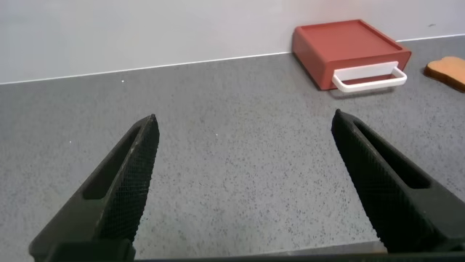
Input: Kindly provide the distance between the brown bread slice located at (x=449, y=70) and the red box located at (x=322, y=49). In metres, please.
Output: 0.293 m or so.
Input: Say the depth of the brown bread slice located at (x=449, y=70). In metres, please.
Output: Approximately 0.543 m.
